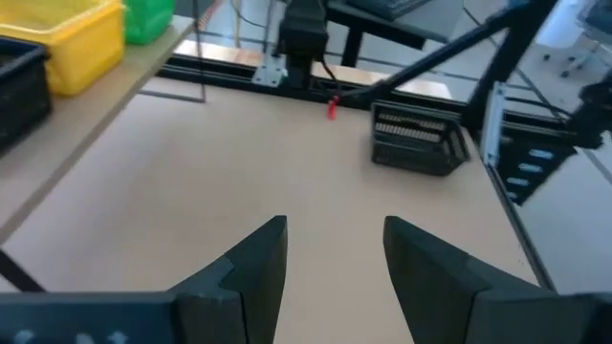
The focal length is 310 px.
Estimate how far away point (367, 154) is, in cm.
52.1
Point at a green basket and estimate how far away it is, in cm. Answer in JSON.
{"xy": [149, 13], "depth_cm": 37.3}
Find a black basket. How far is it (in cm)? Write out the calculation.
Position in the image: (417, 137)
Edges: (372, 132), (465, 147)
Size in the image = sqrt((465 - 372)^2 + (147 - 132)^2) = 94 px
Actual size ≈ 15.5 cm
Depth = focal length * actual size / size in the image = 310 * 15.5 / 94 = 51.1 cm
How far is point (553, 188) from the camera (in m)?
1.828
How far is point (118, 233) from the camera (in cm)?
35.6
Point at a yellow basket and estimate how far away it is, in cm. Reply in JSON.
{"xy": [75, 25], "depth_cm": 26.2}
